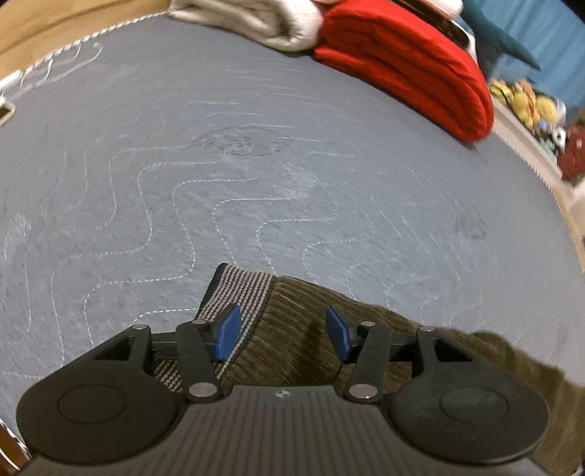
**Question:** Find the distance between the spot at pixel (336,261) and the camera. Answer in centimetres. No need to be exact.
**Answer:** Roughly 31 centimetres.

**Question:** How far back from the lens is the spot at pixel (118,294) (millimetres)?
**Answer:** Close to 219 millimetres.

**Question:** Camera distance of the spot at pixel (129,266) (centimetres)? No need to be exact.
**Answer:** 24 centimetres.

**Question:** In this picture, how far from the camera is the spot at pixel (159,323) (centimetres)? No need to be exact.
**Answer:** Close to 22 centimetres.

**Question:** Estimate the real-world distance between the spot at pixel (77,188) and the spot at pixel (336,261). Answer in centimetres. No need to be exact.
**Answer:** Somewhere around 33 centimetres.

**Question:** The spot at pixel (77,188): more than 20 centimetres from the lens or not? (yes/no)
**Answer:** yes

